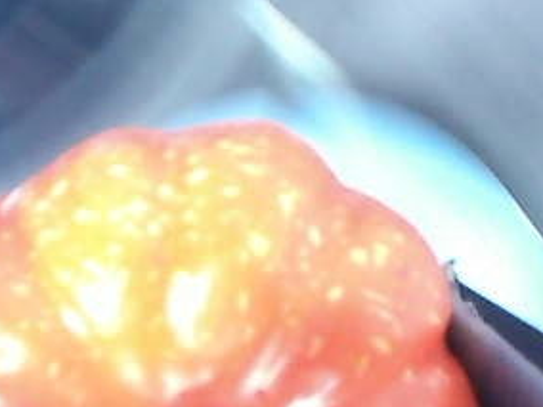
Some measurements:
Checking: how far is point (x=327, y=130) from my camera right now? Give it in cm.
34.0 centimeters
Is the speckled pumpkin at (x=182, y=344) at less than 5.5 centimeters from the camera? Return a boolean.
false
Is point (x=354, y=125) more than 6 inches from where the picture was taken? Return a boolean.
true
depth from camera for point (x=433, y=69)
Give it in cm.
36.5 centimeters
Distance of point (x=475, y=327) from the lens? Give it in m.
0.130 meters
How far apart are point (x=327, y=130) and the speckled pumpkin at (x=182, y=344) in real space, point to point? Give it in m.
0.241 meters
